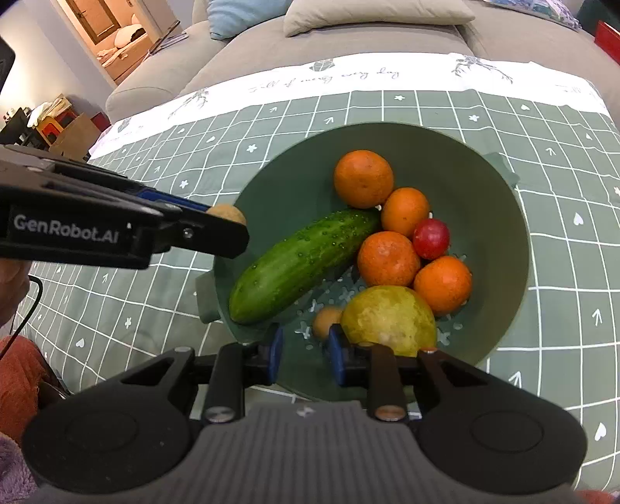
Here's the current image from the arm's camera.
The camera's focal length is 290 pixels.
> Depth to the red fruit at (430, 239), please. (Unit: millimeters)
185 mm
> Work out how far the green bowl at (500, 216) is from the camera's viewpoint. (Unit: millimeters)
155 mm
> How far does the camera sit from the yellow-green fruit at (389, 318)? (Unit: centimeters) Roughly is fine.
15 cm
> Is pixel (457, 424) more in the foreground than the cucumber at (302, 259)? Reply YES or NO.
YES
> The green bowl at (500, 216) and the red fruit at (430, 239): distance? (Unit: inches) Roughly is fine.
2 in
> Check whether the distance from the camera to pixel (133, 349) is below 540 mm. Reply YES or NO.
YES
